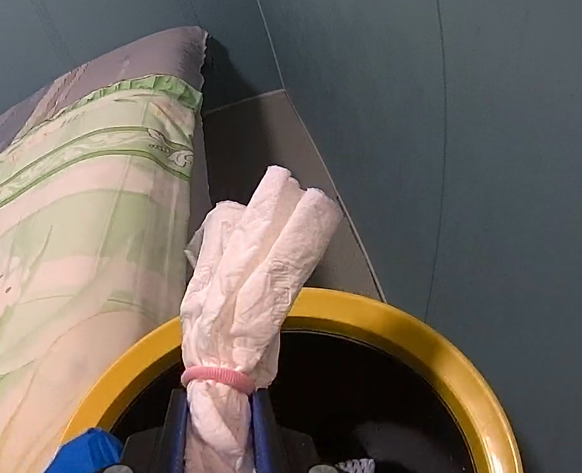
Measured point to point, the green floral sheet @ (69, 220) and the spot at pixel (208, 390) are 391 millimetres apart.
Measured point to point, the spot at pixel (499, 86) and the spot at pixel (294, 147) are 1180 millimetres apart.
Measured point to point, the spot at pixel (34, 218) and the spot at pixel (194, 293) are 448 millimetres apart.
